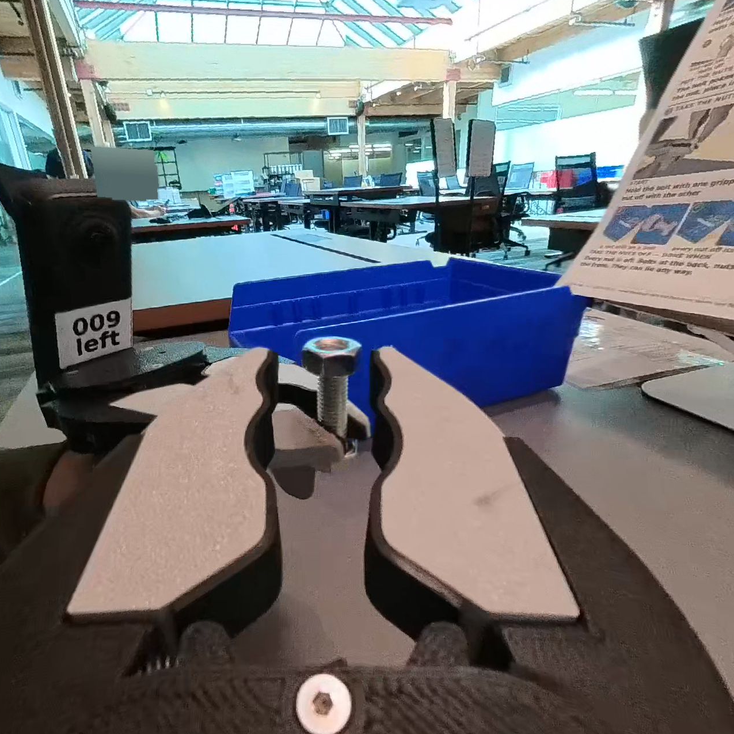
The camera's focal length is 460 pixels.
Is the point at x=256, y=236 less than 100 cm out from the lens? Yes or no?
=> No.
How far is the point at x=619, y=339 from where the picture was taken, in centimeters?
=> Estimated at 60.4 cm.
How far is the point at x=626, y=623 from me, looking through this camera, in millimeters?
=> I'd estimate 64 mm.
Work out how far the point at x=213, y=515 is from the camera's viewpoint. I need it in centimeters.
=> 7.3 cm or so.
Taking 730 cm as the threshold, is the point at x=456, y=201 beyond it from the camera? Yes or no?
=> No.
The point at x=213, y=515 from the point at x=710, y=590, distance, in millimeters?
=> Around 268 mm.
